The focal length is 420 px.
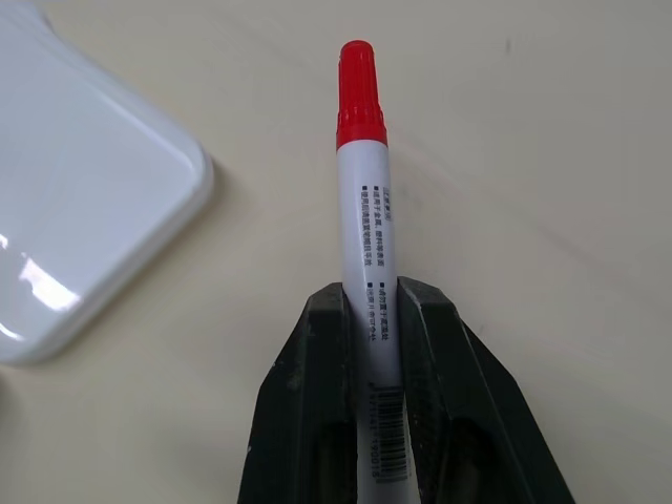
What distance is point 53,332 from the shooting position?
0.444ft

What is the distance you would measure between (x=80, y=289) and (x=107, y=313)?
0.042 feet

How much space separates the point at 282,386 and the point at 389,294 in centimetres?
3.2

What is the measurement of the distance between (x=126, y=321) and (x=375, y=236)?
0.317 ft

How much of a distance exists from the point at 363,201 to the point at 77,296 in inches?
4.27

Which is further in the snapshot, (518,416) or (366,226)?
(366,226)

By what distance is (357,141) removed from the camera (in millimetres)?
96

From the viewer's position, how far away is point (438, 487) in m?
0.06

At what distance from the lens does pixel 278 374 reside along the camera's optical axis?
0.219 feet

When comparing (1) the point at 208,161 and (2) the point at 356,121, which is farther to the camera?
(1) the point at 208,161

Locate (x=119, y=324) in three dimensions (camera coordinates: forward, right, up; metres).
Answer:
(0.138, -0.073, -0.024)

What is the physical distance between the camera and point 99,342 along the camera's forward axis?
136 millimetres

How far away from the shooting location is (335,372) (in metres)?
0.07

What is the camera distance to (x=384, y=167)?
3.79 inches

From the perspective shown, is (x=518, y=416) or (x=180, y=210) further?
(x=180, y=210)

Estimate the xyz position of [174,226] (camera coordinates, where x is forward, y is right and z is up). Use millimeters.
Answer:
(145, -56, 10)

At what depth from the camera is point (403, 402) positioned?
8.2cm

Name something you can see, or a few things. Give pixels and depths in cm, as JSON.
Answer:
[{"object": "slim white red-capped marker", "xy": [364, 201], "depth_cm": 9.2}]
